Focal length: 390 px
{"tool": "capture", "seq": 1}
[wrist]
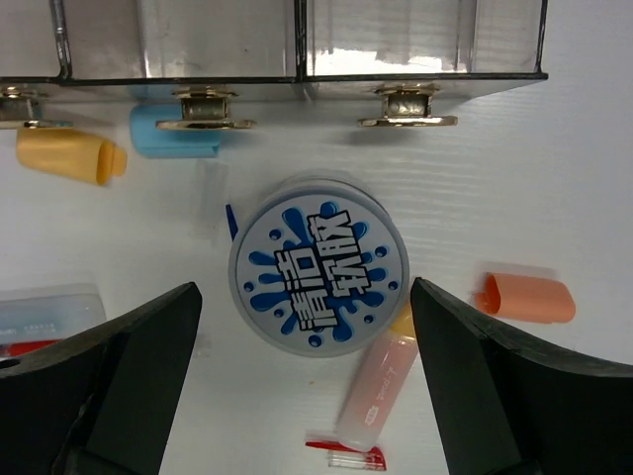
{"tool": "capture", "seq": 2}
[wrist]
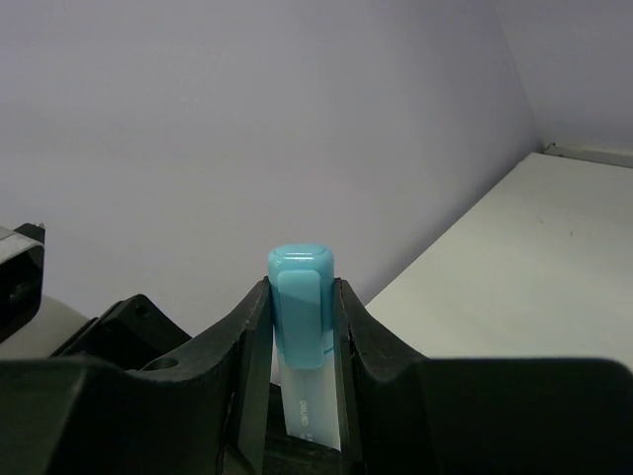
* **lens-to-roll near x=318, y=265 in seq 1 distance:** 0.138 m
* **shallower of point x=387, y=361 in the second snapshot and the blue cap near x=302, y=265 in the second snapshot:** point x=387, y=361 in the second snapshot
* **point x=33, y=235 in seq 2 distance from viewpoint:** 0.152 m
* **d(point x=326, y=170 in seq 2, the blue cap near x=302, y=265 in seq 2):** 0.463 m
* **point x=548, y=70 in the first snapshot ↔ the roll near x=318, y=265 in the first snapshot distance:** 0.151 m
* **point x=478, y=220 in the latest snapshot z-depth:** 0.654 m
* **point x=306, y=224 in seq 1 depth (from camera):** 0.135 m
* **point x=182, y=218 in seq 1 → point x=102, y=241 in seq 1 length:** 0.046 m
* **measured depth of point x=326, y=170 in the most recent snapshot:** 0.580 m
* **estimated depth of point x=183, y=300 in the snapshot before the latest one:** 0.132 m
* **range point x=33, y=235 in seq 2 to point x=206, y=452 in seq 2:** 0.134 m
